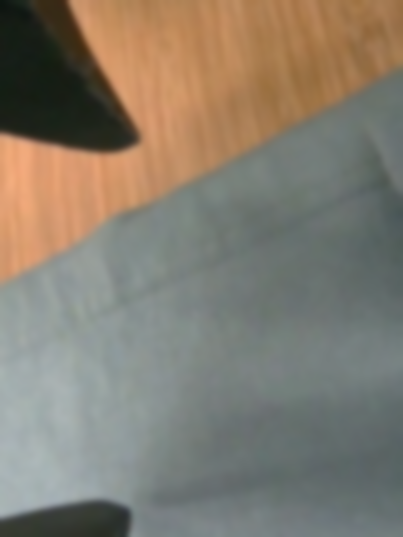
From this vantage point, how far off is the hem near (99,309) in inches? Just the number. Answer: 7.3
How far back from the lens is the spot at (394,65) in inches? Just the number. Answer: 6.2
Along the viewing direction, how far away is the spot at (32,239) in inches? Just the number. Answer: 8.4
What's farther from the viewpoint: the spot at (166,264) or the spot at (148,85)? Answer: spot at (148,85)
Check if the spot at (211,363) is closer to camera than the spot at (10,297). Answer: Yes
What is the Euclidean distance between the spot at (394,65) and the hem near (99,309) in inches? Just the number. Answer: 3.9
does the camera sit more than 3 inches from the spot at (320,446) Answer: Yes
